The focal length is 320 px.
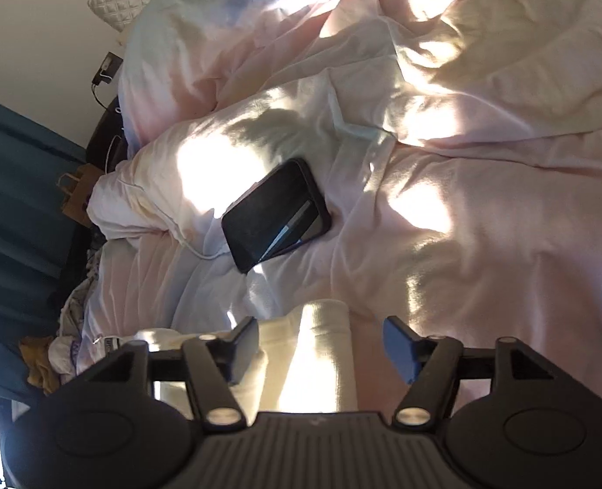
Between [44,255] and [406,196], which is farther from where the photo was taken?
[44,255]

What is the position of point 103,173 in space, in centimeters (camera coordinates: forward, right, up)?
(133.9, -95.6, 34.3)

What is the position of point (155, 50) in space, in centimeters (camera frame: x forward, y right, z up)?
(44.1, -25.3, 32.8)

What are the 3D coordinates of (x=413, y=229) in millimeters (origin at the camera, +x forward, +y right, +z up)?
(201, 72, 10)

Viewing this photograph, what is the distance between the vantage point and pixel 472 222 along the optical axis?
0.567 feet

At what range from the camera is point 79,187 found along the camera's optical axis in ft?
4.185

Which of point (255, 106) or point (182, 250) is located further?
point (182, 250)

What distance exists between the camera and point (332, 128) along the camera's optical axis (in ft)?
0.856

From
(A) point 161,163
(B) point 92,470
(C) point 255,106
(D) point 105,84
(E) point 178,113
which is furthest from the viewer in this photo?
(D) point 105,84

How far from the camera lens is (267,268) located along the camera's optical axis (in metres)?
0.311

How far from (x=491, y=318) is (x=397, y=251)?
3.03 inches

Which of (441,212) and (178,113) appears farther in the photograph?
(178,113)

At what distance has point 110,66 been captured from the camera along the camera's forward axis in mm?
1092

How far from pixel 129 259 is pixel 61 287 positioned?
0.923 meters

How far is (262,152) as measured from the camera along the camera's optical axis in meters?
0.292

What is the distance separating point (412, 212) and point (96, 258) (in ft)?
4.570

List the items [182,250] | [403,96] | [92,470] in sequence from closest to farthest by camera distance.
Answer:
[92,470] < [403,96] < [182,250]

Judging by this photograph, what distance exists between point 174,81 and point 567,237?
1.854ft

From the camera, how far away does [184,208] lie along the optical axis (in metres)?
0.391

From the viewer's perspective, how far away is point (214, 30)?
418 mm

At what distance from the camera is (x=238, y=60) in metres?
0.458

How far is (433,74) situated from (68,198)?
165.5cm

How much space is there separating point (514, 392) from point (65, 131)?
83.31 inches
